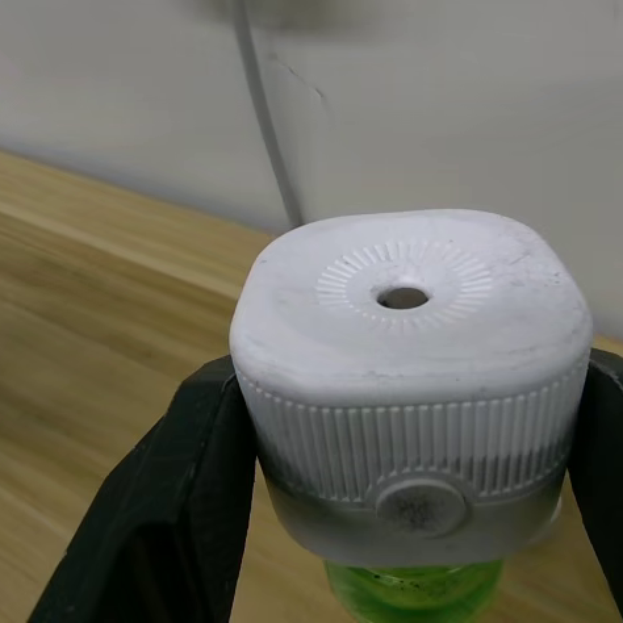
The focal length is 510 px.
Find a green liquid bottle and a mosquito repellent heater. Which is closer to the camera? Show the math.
Green liquid bottle: pixel (413, 590), depth ≈ 9.1 cm
Mosquito repellent heater: pixel (413, 373), depth ≈ 6.6 cm
Compare the depths: 6.6 < 9.1
Closer: mosquito repellent heater
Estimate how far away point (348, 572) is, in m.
0.095
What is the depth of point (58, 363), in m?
0.258
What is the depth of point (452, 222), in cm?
10.2
